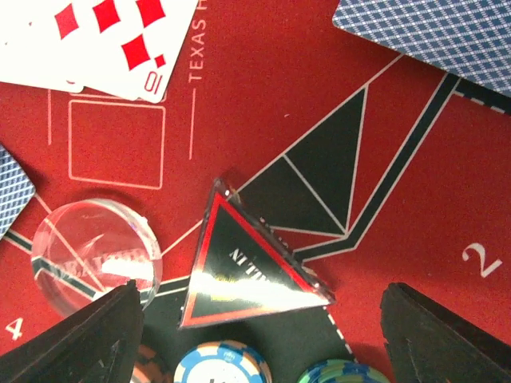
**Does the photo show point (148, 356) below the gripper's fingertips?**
yes

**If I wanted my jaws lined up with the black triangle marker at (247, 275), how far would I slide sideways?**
0.5 cm left

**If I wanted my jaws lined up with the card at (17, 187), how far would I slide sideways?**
11.2 cm left

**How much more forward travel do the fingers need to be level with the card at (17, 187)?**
5.6 cm

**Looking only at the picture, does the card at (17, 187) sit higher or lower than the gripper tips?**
higher

